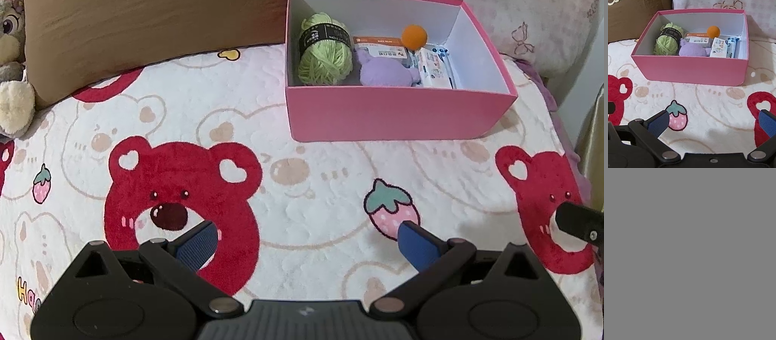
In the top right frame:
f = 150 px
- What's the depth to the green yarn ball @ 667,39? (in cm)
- 40.9 centimeters
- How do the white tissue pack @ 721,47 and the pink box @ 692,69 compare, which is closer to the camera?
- the pink box
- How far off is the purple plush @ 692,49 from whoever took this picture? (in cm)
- 40.5 centimeters
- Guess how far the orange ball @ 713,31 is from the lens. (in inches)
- 16.2 inches
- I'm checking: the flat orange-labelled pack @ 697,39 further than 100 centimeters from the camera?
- no
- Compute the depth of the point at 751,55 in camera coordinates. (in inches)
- 16.3 inches
